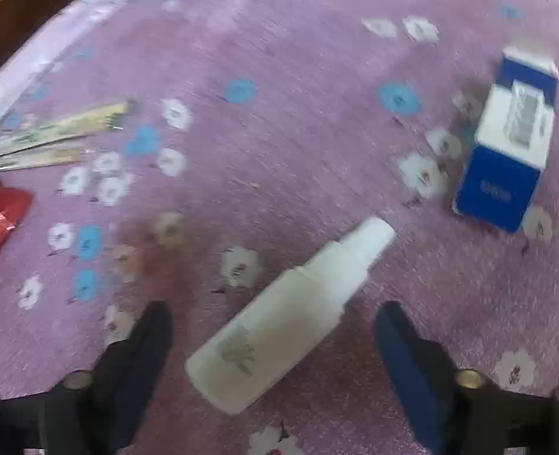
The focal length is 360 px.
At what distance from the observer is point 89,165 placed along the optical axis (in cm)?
22.2

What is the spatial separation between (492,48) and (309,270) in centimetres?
20.4

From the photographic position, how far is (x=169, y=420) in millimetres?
142

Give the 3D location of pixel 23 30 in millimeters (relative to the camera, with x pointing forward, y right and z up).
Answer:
(406, -416, 314)

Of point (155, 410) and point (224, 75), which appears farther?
point (224, 75)

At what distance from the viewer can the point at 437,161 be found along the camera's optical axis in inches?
6.72

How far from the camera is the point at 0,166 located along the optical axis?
0.822ft

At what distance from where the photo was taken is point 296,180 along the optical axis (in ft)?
0.596

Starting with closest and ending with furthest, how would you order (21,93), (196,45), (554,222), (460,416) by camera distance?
(460,416) < (554,222) < (196,45) < (21,93)

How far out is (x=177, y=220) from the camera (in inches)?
7.30

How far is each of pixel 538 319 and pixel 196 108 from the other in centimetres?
22.7

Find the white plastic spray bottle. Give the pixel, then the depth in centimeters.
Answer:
[291, 320], 13.1 centimeters

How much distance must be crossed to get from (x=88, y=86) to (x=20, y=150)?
8.4cm

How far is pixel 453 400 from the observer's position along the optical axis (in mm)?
68

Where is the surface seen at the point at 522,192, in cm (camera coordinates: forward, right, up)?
(13.0, 10.5, 1.4)

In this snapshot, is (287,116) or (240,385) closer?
(240,385)

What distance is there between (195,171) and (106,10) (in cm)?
31.1

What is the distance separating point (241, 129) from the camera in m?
0.204
